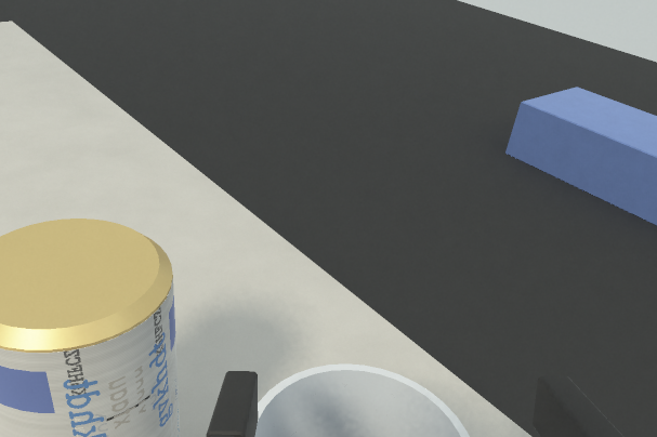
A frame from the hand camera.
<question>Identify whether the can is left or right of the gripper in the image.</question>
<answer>left</answer>
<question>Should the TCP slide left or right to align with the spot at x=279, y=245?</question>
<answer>left</answer>
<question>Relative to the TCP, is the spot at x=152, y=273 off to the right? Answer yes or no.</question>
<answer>no</answer>
